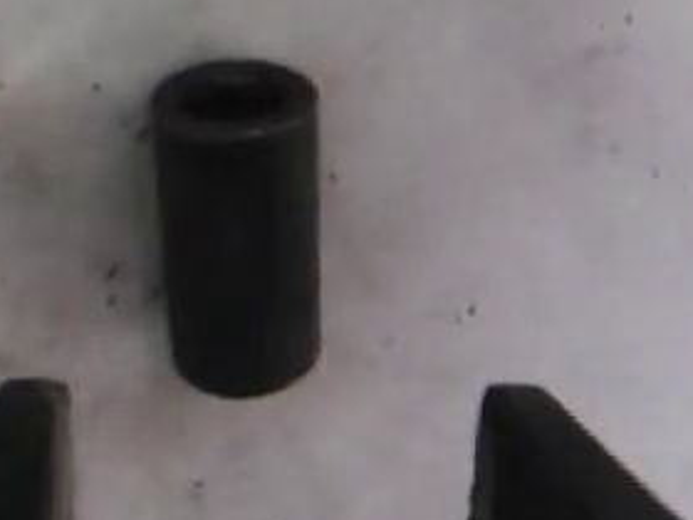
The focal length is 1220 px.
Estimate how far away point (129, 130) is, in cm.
13.7
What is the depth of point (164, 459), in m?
0.158
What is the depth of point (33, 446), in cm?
11.3
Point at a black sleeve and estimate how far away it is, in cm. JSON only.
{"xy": [236, 229], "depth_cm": 13.3}
